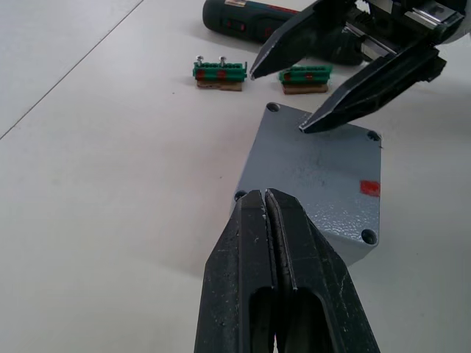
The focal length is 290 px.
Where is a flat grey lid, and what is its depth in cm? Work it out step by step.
Position in the image: (317, 165)
Opposite edges: (249, 154), (379, 192)
Size in the image = √((379 - 249)² + (192 - 154)²) = 135 px
Real size ≈ 6.8 cm
Depth = focal length · real size / size in the image = 290 · 6.8 / 135 = 14.6 cm
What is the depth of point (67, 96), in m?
0.243
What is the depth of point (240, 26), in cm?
28.1
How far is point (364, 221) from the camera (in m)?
0.130
